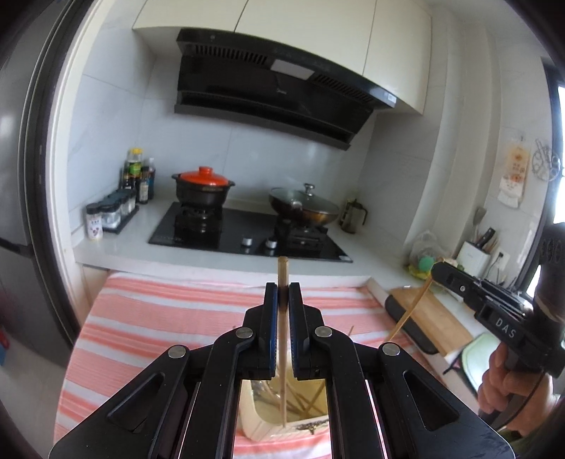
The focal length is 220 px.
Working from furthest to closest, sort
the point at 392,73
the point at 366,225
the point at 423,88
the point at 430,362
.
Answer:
the point at 366,225 > the point at 423,88 > the point at 392,73 > the point at 430,362

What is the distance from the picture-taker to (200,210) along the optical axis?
78.4 cm

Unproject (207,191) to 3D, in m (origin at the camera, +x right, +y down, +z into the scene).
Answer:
(-0.258, -0.148, 0.733)

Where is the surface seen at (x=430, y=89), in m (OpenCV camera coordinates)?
(0.723, -0.696, 0.687)

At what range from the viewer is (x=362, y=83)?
0.661 m

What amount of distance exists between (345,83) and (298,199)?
1.682 feet

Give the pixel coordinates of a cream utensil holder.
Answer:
[258, 420]

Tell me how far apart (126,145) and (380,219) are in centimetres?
128.7

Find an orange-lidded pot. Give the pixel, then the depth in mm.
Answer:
(203, 188), 718 mm

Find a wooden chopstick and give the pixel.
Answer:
(282, 339)

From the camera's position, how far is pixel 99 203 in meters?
0.505

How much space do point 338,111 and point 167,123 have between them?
821 mm

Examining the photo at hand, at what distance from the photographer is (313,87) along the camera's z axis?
30.63 inches

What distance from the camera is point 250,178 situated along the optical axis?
43.05 inches

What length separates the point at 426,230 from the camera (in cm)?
88.8

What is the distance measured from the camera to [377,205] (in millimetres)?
1081

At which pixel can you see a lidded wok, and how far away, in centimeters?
(304, 207), 80.3 centimeters

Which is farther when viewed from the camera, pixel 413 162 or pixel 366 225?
pixel 366 225

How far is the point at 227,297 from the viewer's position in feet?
1.864

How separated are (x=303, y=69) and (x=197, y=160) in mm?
651

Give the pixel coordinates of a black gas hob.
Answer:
(247,233)
